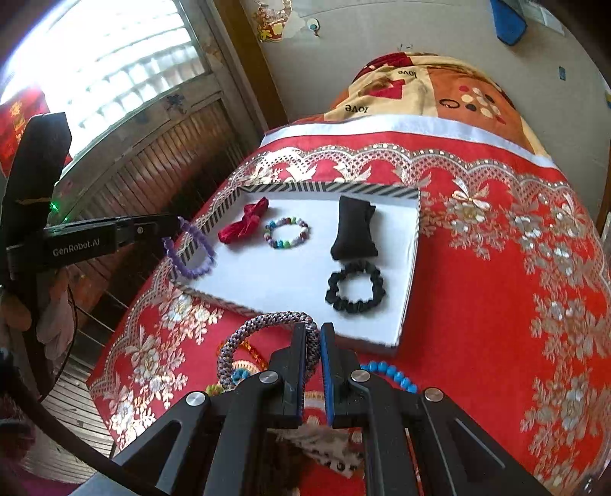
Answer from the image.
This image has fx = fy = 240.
[request] Which is the far one, the surface at <198, 353> or the surface at <500, 300>?
[reply] The surface at <198, 353> is more distant.
[request] Which is the far one, the surface at <379, 222> or the surface at <265, 77>?
[reply] The surface at <265, 77> is more distant.
[request] Which is the far one, the surface at <456, 257> or the surface at <264, 258>?
[reply] The surface at <264, 258> is more distant.
[request] Tell me how far into the scene the surface at <140, 416> sits, measured from the camera.
[reply] About 223 mm.
